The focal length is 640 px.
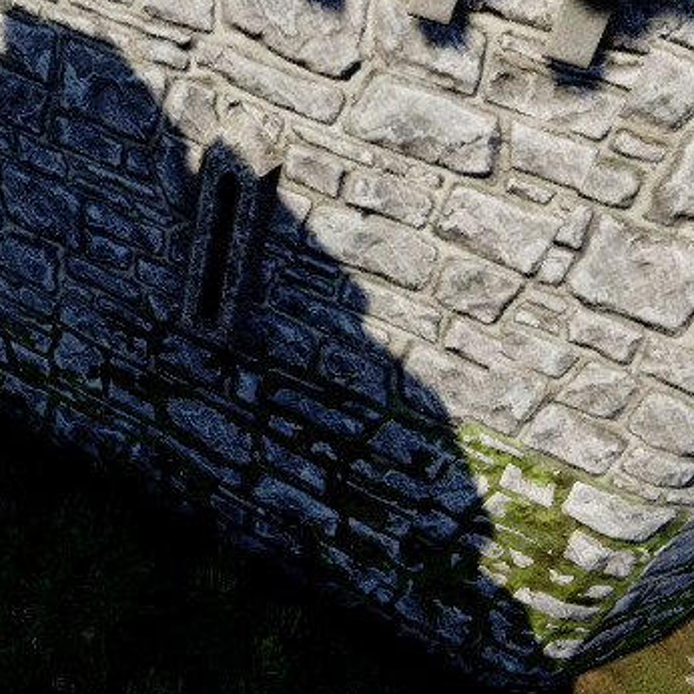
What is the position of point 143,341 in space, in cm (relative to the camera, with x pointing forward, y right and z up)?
(758, -244, 9)

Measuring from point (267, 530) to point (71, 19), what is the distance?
6451 millimetres

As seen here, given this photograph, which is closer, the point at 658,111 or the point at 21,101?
the point at 658,111

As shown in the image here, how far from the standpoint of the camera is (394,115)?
5.06 meters

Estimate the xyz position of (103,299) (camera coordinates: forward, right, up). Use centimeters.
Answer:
(742, -290, 58)

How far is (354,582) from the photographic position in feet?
28.4

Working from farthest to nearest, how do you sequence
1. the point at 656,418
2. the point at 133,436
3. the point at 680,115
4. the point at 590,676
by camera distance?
the point at 590,676
the point at 133,436
the point at 656,418
the point at 680,115

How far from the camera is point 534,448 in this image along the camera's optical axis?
256 inches

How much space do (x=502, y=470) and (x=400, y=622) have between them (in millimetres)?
3047

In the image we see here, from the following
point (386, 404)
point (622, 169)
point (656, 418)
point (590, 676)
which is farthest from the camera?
point (590, 676)

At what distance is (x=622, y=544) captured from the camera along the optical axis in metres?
6.88

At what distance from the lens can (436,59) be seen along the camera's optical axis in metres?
4.70

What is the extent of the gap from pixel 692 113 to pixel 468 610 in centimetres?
600

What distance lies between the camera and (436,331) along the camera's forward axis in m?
6.13

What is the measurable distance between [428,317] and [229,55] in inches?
117

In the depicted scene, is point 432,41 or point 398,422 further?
point 398,422

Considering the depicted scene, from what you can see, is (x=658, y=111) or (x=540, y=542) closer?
(x=658, y=111)

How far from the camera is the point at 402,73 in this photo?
4.84m

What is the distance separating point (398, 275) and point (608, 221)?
5.95 feet

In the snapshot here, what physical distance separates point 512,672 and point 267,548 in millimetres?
3222

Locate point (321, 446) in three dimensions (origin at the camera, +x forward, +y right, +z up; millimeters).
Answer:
(7502, -311, -1050)

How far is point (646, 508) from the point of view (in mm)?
6507

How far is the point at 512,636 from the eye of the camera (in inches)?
320
